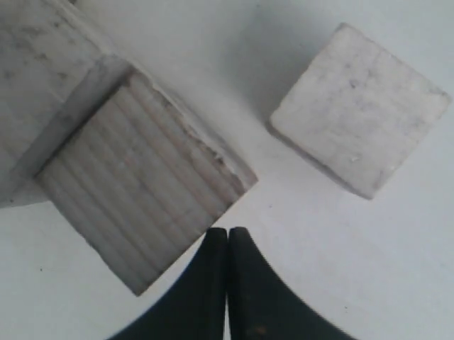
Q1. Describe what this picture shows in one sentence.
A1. Several worn, blocky objects rest on a pale surface, with a dark pointed gripper reaching in from the bottom edge.

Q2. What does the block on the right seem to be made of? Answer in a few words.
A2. Possibly worn, painted wood

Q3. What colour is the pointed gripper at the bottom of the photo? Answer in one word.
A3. Black

Q4. Could you tell me the width of the smallest cube located at x=360, y=117, in inches?
A4. ~1.6 inches.

